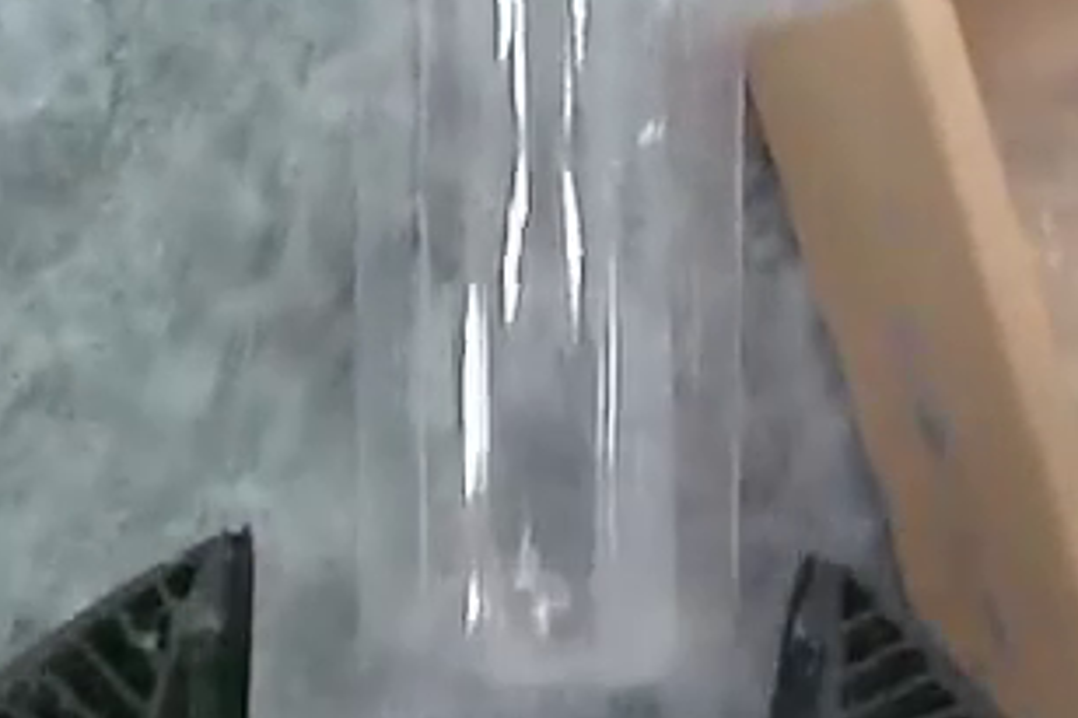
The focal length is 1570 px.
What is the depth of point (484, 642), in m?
0.203
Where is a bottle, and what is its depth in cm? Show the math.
Position in the image: (547, 138)
Endpoints: (366, 120), (744, 126)
Apparent size = sqrt((744 - 366)**2 + (126 - 120)**2) = 378 px
Real size ~ 4.9 cm
Depth = focal length * real size / apparent size = 1570 * 4.9 / 378 = 20.4 cm
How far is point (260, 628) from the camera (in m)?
0.200
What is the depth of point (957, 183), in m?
0.150
